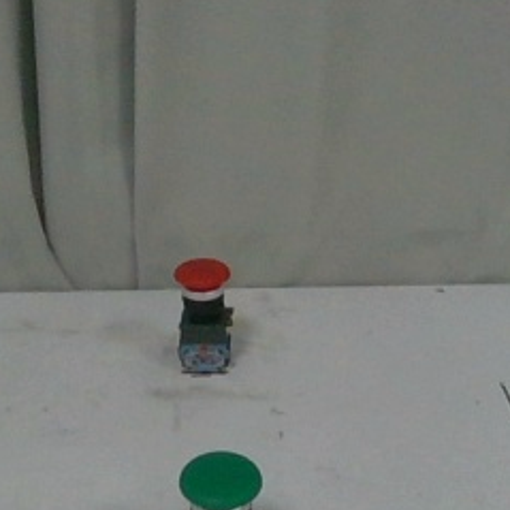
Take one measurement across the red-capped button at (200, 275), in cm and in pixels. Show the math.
Actual size ≈ 3.7 cm
Edge pixels: (173, 275), (229, 275)
Apparent size = 229 - 173 = 56 px
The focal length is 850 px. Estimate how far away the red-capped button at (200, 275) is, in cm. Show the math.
Distance from the camera = focal length * actual size / apparent size = 850 * 3.7 / 56 = 56.2 cm
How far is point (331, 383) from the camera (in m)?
0.588
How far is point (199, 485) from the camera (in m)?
0.389
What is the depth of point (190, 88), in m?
0.596
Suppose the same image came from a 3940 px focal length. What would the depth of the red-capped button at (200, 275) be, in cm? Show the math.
Distance from the camera = focal length * actual size / apparent size = 3940 * 3.7 / 56 = 260.3 cm
